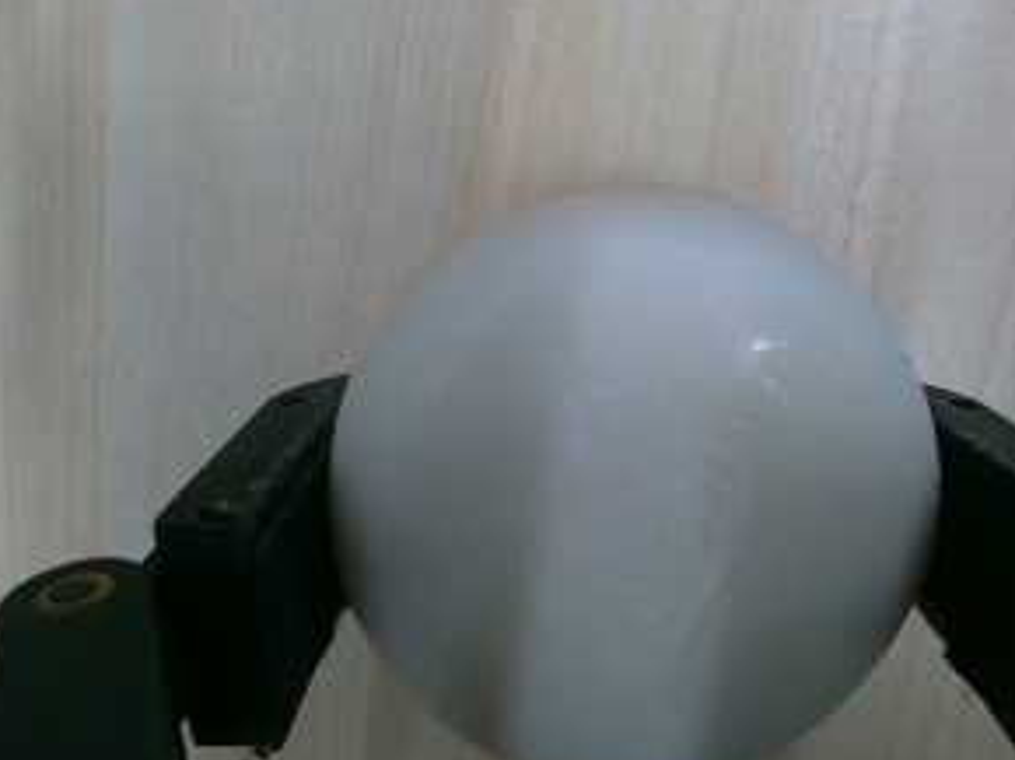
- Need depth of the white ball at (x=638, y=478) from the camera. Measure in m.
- about 0.072 meters
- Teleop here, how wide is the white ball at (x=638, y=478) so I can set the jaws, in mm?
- about 61 millimeters
